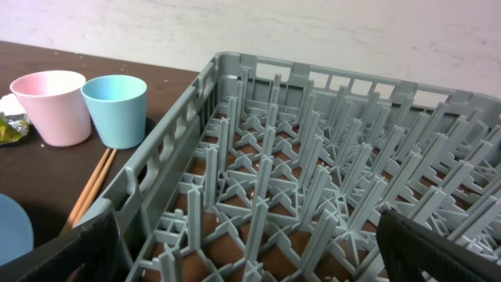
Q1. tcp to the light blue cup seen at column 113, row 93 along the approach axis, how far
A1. Still 27.6 cm.

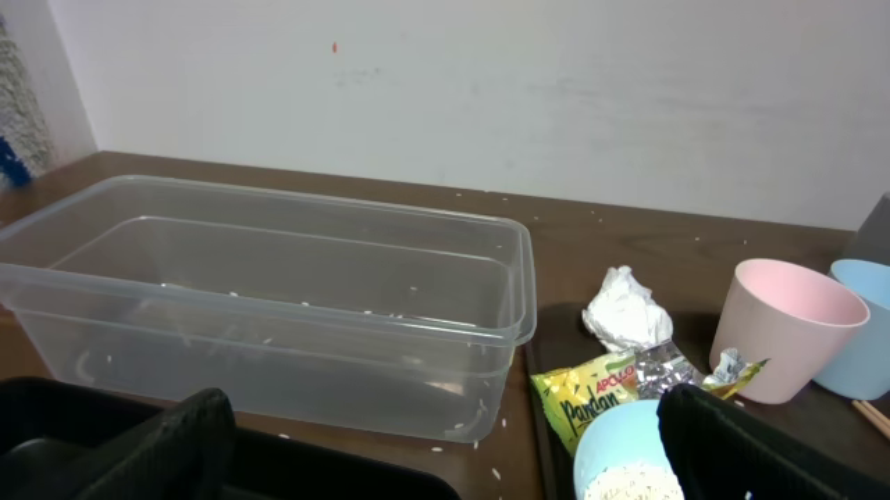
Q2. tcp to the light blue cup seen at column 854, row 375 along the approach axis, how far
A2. Still 17.5 cm.

